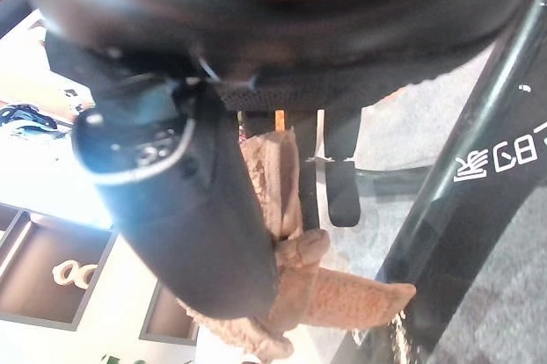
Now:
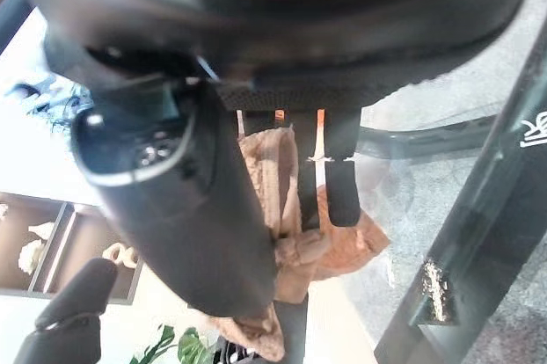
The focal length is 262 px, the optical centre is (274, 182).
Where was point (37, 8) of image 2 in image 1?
on the gripper
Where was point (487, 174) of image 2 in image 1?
[427, 206]
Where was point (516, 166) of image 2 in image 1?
[451, 199]
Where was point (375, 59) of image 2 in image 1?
on the gripper
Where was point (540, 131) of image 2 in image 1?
[470, 168]
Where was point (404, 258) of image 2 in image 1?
hidden
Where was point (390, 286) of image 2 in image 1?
hidden
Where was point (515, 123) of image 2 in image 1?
[451, 161]
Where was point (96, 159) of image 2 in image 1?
on the gripper
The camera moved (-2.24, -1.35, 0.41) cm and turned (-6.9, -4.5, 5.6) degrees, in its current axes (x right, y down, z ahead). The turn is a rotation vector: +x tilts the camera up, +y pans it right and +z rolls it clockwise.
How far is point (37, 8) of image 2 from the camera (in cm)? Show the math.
In image 1: it moves with the camera, so can't triangulate
Estimated depth ≈ 4.3 cm
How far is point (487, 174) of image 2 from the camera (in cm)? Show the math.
In image 1: (427, 206)
Lens distortion: small
Corrected for the turn = (427, 206) rotated by (6.9, 4.5, -5.6) degrees = (456, 158)
Shift in x = 456 - 487 = -31 px
Pixels from centre = 456 - 274 = 182 px
Depth = (focal length × move right - pixels from centre × move ahead) / shift = (262 × (-2.24) - 182 × 0.41) / (-31) = (-586.88 - 74.62) / (-31) = -661.5 / (-31) = 21.3 cm
